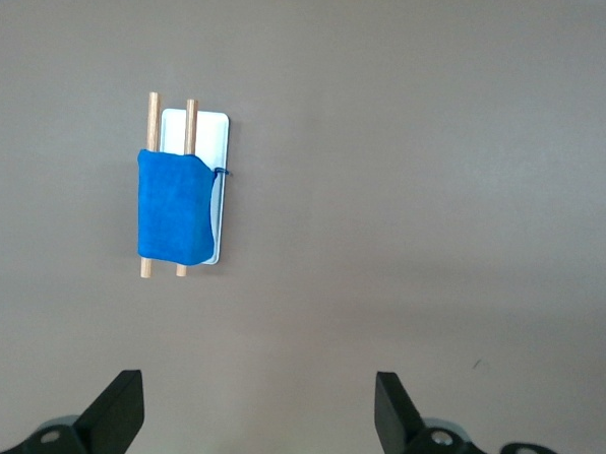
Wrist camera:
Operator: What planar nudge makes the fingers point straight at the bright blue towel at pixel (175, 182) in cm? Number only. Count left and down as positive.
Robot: (+13.2, -11.6)
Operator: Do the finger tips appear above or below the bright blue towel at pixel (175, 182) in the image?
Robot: below
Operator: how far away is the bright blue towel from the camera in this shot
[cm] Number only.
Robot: 51.4
